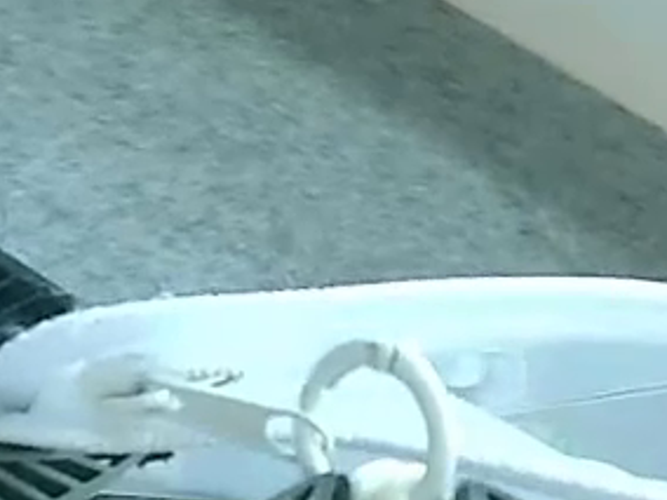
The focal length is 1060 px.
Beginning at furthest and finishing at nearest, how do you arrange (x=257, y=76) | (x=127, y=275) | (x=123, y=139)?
(x=257, y=76) > (x=123, y=139) > (x=127, y=275)

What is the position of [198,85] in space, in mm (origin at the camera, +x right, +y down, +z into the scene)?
(-56, -69, 460)

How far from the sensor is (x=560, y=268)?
0.424m

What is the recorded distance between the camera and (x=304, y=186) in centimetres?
42.8

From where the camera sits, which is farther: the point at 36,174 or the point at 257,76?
the point at 257,76

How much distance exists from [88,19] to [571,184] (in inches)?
8.67

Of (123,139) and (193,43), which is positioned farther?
(193,43)

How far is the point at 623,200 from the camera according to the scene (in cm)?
46.4

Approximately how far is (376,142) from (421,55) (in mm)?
75

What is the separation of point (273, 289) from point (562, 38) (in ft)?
0.760

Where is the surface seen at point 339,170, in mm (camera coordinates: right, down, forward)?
(3, -33, 440)

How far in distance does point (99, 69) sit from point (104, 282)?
0.119 metres

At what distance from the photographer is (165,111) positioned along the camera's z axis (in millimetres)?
444

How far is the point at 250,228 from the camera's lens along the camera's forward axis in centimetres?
40.6

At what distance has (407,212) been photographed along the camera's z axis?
430 millimetres

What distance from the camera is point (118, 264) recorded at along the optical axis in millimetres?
380

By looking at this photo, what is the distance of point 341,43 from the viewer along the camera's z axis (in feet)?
1.656

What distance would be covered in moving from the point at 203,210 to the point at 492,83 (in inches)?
6.75

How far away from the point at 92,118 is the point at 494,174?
16.5 cm

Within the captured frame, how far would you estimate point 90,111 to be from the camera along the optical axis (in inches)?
17.12

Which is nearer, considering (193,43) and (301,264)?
(301,264)

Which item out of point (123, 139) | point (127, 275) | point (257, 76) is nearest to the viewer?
point (127, 275)

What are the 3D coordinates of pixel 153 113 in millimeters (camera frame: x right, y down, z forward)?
(-71, -54, 441)
